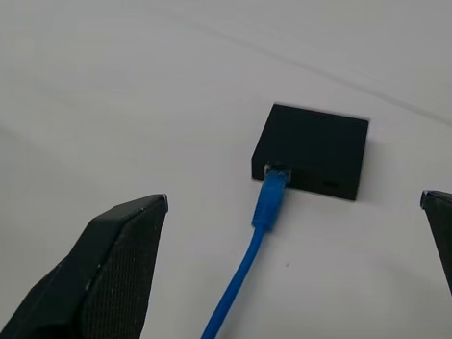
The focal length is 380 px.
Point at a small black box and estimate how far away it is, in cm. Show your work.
Location: (315, 144)
Endpoints: (259, 142), (362, 160)
Span in the image = sqrt((362 - 259)^2 + (160 - 142)^2) = 105 px
Physical span ≈ 5.1 cm
Depth = focal length * physical span / span in the image = 380 * 5.1 / 105 = 18.5 cm
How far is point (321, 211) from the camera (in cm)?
18.4
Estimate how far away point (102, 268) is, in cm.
6.4
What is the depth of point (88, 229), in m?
0.073
